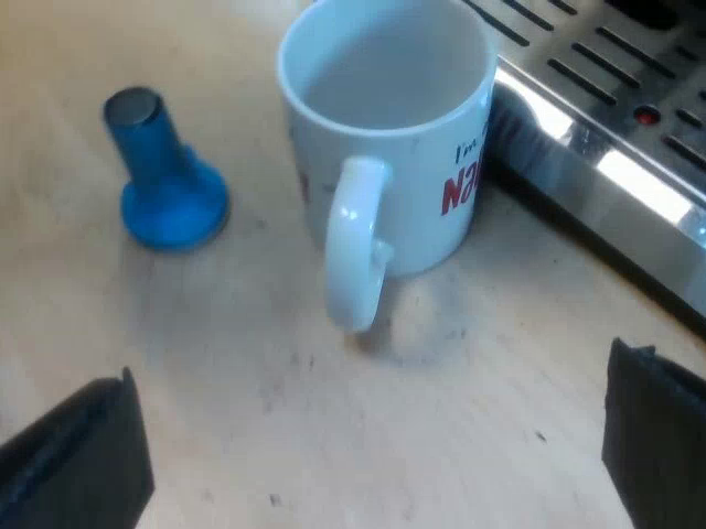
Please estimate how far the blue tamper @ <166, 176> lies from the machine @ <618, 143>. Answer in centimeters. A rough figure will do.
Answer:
Just about 19 cm.
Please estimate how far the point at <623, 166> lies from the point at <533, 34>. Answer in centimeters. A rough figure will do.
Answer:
Just about 8 cm.
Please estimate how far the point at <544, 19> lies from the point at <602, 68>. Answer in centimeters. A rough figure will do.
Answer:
Just about 4 cm.
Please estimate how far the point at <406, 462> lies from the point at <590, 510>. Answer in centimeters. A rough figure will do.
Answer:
Just about 7 cm.
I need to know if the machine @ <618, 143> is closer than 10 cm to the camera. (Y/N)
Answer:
N
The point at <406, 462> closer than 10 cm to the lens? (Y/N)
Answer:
N
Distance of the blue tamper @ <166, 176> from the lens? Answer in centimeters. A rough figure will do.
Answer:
Depth: 30 cm.
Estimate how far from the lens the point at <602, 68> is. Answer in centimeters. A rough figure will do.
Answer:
Maybe 29 cm.
